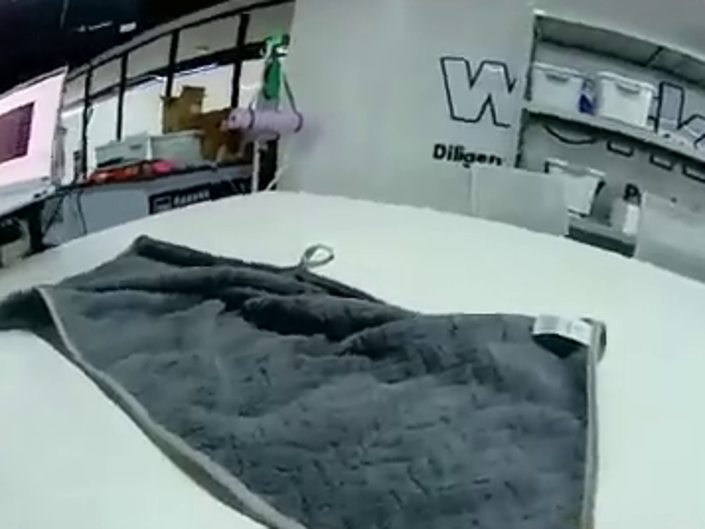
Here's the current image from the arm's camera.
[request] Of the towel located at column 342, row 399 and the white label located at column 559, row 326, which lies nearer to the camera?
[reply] The towel, by the look of it.
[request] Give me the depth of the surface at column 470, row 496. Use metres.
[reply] Close to 0.186 metres.
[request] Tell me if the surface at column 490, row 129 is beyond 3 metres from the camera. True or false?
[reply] False
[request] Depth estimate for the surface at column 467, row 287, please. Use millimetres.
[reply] It's about 560 millimetres away.
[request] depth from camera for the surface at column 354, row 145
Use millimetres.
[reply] Roughly 2908 millimetres.
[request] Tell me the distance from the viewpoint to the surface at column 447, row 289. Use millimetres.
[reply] Somewhere near 541 millimetres.
